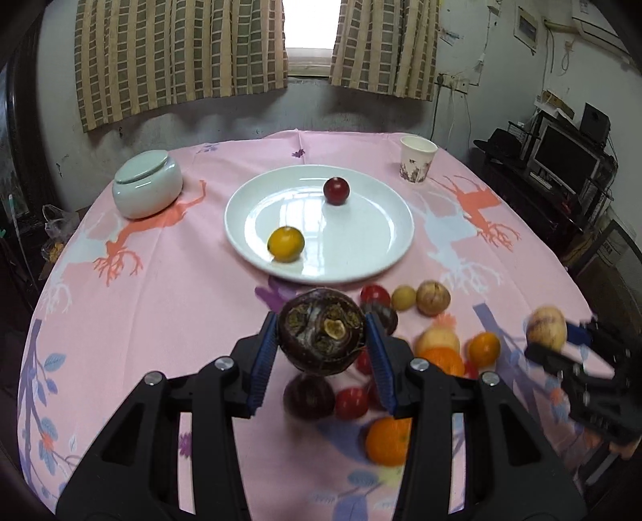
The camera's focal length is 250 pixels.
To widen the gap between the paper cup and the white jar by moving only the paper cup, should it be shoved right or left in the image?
right
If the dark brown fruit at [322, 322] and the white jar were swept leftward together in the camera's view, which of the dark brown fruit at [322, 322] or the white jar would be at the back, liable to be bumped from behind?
the dark brown fruit
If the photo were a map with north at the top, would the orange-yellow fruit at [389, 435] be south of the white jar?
yes
